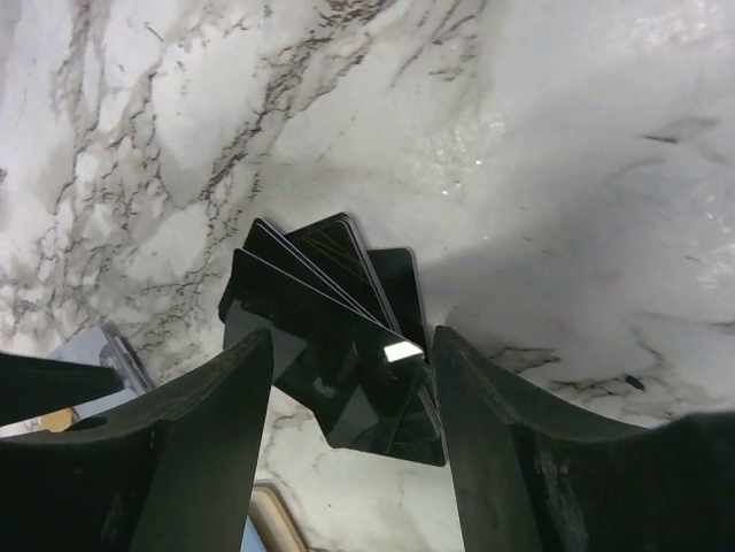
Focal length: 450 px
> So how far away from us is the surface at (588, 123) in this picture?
4.4 inches
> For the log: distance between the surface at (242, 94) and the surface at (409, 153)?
2.7 inches
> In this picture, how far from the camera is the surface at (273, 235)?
6.6 inches
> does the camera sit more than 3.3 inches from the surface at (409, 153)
yes
